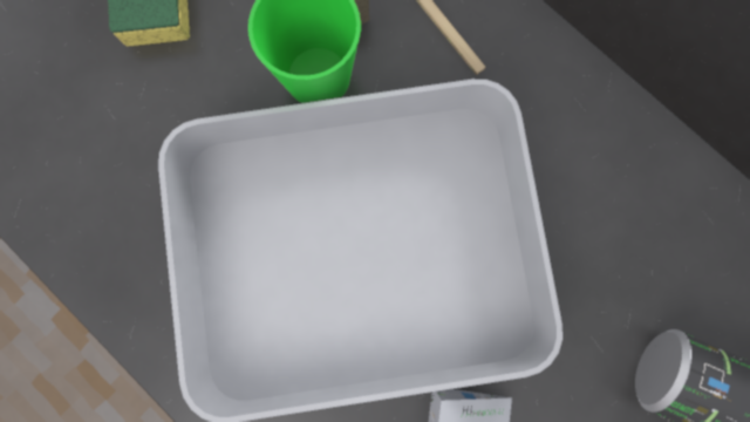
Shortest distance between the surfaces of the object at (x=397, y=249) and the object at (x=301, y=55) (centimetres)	1.0
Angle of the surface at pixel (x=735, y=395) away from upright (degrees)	87
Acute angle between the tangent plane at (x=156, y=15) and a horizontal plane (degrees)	0
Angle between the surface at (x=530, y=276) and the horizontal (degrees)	89
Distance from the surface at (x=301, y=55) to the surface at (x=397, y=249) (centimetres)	21.5
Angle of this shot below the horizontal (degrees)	82
